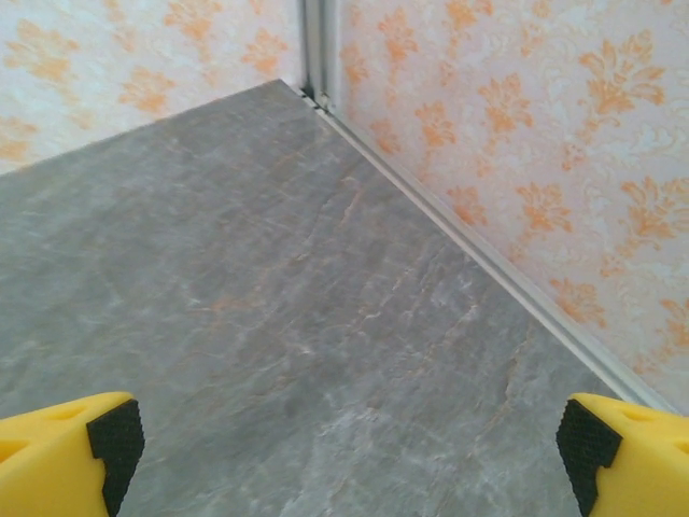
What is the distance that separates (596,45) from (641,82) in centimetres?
3.6

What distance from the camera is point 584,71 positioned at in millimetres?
281

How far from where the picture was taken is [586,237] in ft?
1.11

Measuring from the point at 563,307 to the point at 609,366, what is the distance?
0.212 ft

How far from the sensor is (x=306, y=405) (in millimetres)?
294

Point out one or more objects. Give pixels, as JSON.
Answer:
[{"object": "metal rail", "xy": [475, 241]}]

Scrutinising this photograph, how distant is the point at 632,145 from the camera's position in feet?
0.91

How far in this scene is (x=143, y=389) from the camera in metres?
0.30

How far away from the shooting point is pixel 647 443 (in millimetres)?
68

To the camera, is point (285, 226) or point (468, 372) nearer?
point (468, 372)

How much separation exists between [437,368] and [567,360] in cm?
10.1

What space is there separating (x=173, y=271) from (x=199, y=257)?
2.4cm

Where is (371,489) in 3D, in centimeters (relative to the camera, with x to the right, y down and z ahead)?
(1.5, 14.8, 26.4)

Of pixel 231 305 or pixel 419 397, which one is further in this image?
pixel 231 305

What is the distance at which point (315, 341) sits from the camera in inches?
12.68

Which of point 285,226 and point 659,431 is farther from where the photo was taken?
point 285,226

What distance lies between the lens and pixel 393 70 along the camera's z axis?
0.44 meters

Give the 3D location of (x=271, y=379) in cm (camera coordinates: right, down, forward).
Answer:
(-5.6, 9.0, 30.4)
